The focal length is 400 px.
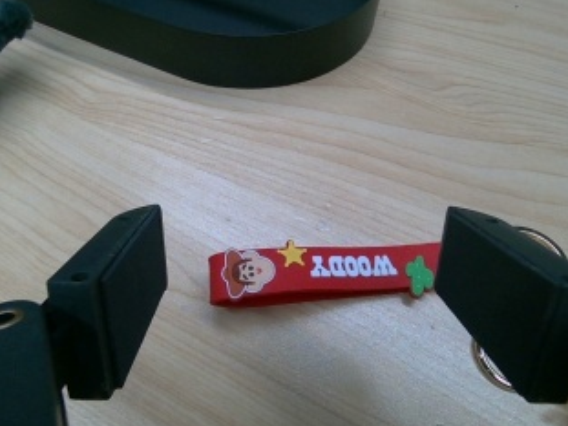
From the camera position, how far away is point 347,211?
166 mm

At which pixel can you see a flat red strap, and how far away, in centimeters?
(324,269), 13.8 centimeters

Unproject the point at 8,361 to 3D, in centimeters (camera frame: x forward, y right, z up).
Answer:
(5.2, -3.8, -2.0)

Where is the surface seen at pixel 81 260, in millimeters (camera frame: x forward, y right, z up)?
(71, -37, -9)

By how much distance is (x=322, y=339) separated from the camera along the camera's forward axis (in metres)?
0.136

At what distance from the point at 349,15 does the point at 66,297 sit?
18.0 cm

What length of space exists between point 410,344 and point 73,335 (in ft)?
0.357

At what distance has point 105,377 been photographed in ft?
0.222

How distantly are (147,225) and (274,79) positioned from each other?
136mm

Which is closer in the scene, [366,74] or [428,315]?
[428,315]

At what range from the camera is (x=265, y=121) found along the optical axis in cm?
19.1

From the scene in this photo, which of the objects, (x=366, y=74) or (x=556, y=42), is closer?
(x=366, y=74)

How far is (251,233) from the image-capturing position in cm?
15.8

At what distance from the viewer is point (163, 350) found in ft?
0.430

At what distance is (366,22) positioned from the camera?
0.687 ft

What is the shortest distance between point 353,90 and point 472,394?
145 mm

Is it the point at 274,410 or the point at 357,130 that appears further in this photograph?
the point at 357,130

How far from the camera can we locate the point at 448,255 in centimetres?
9.5
